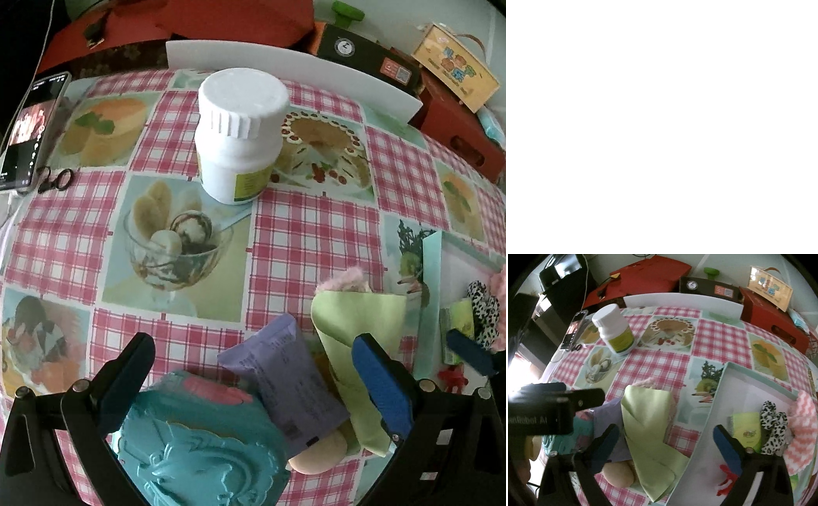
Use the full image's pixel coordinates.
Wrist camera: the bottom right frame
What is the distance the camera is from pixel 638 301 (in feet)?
1.067

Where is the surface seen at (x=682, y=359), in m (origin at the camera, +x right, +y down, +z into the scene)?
(0.032, -0.055, 0.208)

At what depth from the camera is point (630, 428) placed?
148 mm

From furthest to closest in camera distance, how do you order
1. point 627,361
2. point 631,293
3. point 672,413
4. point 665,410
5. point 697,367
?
point 631,293 > point 627,361 > point 697,367 > point 672,413 > point 665,410

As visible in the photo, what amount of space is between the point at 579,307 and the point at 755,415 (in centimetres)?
81.1

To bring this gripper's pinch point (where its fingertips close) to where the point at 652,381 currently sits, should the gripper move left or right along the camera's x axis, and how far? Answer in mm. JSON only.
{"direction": "left", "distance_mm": 19}

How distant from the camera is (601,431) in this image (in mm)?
151

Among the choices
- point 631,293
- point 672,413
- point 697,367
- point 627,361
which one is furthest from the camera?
point 631,293

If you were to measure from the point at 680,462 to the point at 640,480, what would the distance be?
6.2 cm

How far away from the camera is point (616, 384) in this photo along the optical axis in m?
0.205

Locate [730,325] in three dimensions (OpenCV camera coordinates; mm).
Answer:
(163, -163, 231)

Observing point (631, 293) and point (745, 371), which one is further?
point (631, 293)

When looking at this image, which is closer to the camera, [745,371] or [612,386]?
[745,371]

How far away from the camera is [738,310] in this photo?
24.3 cm

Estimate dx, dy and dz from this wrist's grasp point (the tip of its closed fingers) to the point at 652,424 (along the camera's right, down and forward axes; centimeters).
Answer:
(-1.7, 0.6, 1.6)

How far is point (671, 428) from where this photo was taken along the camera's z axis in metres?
0.163

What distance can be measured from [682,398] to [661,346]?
11.7 centimetres

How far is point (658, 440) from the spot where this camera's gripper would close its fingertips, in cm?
3.1

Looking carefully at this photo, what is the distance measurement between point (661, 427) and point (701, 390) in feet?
0.279

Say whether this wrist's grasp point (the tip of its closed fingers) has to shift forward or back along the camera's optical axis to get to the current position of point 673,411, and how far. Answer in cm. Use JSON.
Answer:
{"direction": "forward", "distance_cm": 4.2}

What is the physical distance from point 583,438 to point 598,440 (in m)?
0.095

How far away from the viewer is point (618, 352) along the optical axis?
218 millimetres

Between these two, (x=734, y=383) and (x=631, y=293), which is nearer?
(x=734, y=383)

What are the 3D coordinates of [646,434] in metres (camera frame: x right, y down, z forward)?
(-0.024, 0.056, 0.145)

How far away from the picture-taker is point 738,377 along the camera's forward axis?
0.562 feet

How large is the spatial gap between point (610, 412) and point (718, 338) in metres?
0.249

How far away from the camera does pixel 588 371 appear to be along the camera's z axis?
233mm
